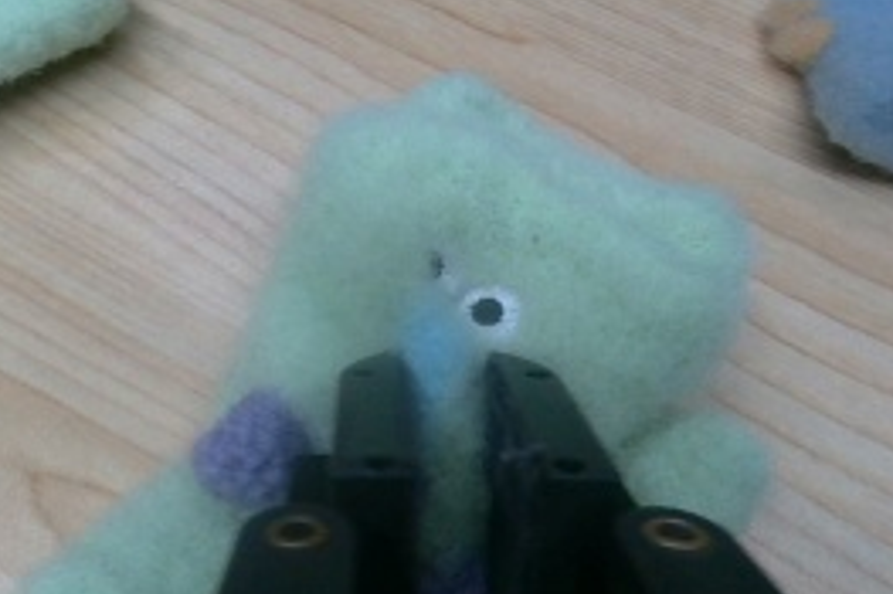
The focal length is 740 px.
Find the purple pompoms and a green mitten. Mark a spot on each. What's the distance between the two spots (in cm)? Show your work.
Purple pompoms: pixel (252, 449), depth ≈ 8.7 cm
Green mitten: pixel (500, 266), depth ≈ 9.2 cm
Difference across the image ≈ 3.8 cm
Depth difference = 9.2 - 8.7 = 0.5 cm
Total distance = √(difference across the image² + depth difference²) = √(3.8² + 0.5²) = 3.8 cm
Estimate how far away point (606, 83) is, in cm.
15.2
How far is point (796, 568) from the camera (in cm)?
11.1
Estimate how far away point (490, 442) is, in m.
0.09
